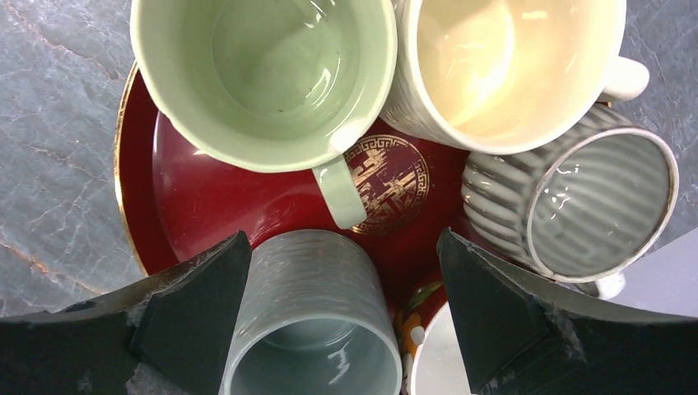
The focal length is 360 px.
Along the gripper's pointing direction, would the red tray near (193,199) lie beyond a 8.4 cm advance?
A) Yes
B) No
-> B
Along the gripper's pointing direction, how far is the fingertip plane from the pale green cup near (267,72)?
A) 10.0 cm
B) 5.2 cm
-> A
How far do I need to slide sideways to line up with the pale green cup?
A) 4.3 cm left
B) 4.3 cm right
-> A
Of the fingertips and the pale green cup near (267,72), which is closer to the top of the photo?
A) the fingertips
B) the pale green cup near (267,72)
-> B
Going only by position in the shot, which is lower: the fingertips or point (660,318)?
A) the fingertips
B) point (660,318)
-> B
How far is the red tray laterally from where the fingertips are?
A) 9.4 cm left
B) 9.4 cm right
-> A
